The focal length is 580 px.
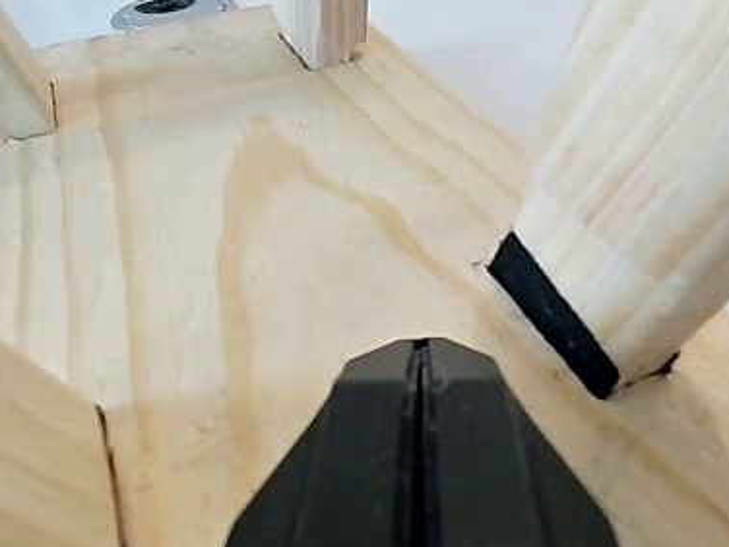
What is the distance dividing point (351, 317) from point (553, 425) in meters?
0.04

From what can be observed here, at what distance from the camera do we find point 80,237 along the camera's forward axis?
0.469 feet

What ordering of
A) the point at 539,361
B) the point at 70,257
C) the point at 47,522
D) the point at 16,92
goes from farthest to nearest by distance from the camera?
the point at 16,92 > the point at 70,257 > the point at 539,361 > the point at 47,522

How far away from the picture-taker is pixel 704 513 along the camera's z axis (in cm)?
8.2

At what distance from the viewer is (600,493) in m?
0.09

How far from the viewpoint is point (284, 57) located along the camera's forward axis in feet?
0.68

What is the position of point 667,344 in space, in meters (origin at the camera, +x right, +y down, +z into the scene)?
(0.049, 0.011, 0.091)

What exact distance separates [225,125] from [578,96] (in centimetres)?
11.4

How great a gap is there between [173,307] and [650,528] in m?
0.10

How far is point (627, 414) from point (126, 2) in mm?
336

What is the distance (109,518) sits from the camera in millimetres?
89

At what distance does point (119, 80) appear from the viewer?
0.658 ft

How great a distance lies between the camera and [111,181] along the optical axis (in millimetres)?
159

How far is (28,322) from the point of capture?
0.405 feet

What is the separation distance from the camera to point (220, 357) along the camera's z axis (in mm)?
113

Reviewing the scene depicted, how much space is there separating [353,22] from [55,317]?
5.14 inches

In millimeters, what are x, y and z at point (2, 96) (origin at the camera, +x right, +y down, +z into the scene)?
(-96, -47, 170)

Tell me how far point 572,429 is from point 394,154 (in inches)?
3.64

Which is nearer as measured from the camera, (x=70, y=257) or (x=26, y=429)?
(x=26, y=429)

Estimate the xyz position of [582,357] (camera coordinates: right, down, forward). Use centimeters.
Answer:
(3.8, 1.5, 9.9)

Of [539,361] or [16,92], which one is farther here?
[16,92]

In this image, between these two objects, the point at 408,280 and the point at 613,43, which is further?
the point at 408,280

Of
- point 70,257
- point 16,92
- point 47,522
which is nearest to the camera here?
point 47,522
